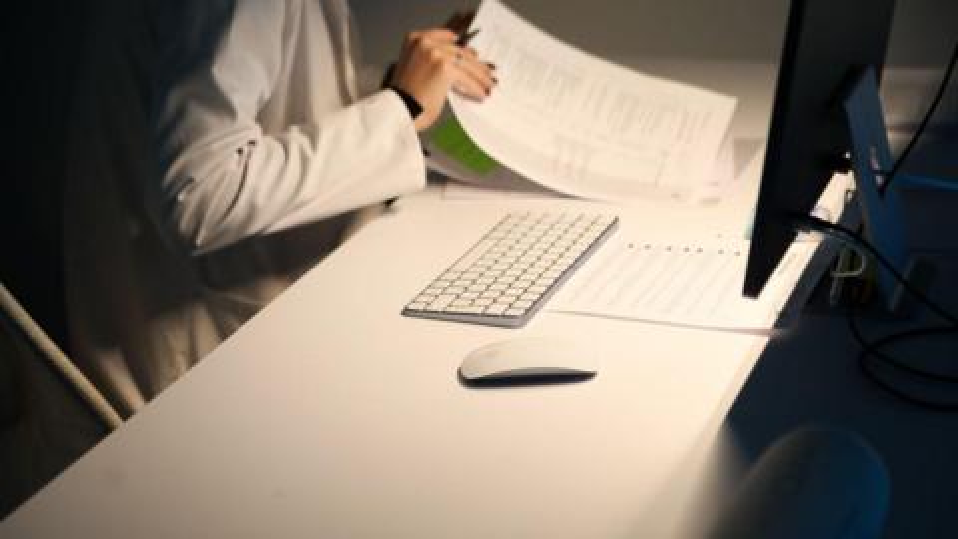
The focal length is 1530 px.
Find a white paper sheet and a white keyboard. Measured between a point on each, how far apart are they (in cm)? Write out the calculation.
White paper sheet: pixel (681, 284), depth ≈ 140.6 cm
White keyboard: pixel (513, 268), depth ≈ 144.7 cm
Offset in the image plane ≈ 15.4 cm
Depth offset = 144.7 − 140.6 = 4.1 cm
Total distance = √(offset in the image plane² + depth offset²) = √(15.4² + 4.1²) = 15.9 cm
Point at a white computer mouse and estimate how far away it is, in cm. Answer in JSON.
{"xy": [529, 362], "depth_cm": 125.7}
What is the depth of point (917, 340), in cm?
127.6
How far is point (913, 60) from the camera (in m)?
1.760
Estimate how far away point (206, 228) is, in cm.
150.2
